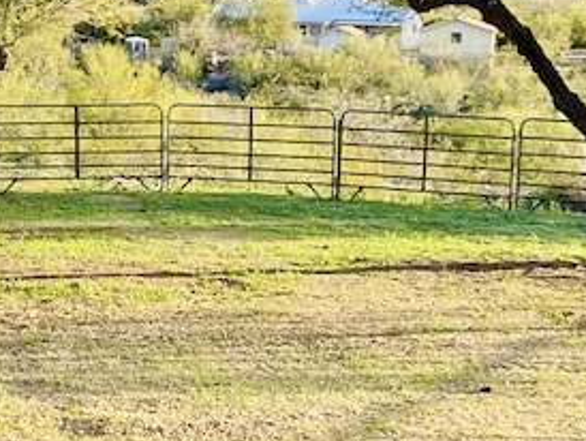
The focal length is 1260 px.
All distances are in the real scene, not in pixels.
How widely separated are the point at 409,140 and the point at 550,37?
3230 mm

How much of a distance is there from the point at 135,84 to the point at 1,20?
33.5ft

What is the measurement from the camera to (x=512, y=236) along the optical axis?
1359 centimetres

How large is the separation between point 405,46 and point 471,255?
25.6 m

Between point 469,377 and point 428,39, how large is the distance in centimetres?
3048

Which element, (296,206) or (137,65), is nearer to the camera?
(296,206)

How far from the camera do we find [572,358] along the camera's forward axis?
7857mm

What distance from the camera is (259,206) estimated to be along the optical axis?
1520cm

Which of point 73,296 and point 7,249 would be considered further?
point 7,249

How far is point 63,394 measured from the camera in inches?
258

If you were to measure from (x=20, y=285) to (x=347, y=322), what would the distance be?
276cm

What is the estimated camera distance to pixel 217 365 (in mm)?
7398

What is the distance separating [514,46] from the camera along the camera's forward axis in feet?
35.9

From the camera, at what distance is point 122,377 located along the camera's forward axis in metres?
6.98

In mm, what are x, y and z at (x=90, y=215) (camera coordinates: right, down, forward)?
(-2328, -63, 14449)

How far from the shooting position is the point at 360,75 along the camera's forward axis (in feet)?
104

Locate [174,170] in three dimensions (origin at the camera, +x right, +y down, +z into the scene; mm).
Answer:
(-1771, -750, 18810)

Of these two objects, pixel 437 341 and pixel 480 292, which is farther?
pixel 480 292

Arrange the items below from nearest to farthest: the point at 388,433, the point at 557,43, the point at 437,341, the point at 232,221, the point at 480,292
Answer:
the point at 388,433 < the point at 437,341 < the point at 480,292 < the point at 232,221 < the point at 557,43

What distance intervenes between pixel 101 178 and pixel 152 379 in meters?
11.0

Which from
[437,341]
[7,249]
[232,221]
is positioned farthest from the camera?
[232,221]

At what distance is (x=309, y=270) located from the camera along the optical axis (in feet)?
36.0

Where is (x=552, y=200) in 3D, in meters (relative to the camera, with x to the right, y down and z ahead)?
(3.31, -0.26, 16.68)
